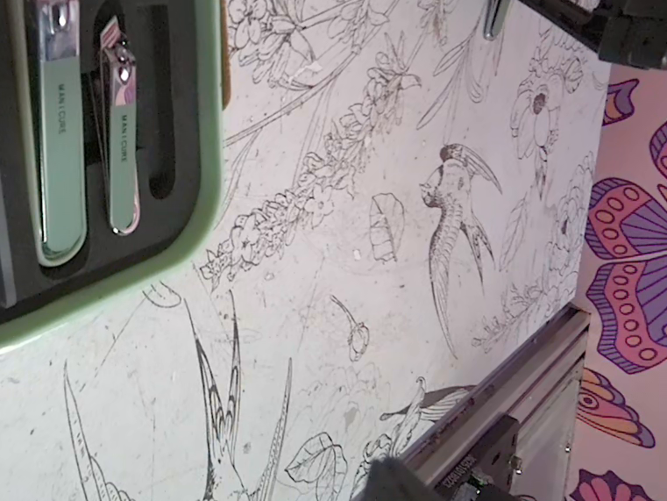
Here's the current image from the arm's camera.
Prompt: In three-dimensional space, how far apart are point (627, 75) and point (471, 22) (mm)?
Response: 333

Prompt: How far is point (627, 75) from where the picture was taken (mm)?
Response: 641

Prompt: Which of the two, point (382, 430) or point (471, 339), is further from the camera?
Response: point (471, 339)

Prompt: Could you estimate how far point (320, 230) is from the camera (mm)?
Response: 289

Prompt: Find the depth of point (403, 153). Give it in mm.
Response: 338

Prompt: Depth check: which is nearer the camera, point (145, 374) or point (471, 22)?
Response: point (145, 374)

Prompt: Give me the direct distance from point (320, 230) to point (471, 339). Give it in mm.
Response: 228

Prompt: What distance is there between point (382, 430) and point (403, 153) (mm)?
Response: 160

